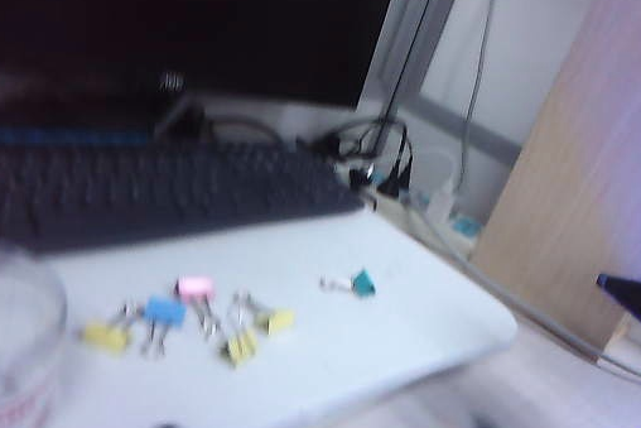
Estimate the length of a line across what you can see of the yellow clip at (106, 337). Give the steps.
Actual span: about 2.7 cm
Edges: (84, 331), (128, 343)
Span in the image = sqrt((128 - 84)^2 + (343 - 331)^2) = 46 px
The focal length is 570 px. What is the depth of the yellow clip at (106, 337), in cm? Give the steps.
Depth = focal length * actual span / span in the image = 570 * 2.7 / 46 = 33.5 cm
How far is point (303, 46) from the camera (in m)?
0.670
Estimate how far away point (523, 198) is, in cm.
73.2
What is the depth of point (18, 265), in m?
0.291
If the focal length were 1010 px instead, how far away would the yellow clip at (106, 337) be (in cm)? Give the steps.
Depth = focal length * actual span / span in the image = 1010 * 2.7 / 46 = 59.3 cm
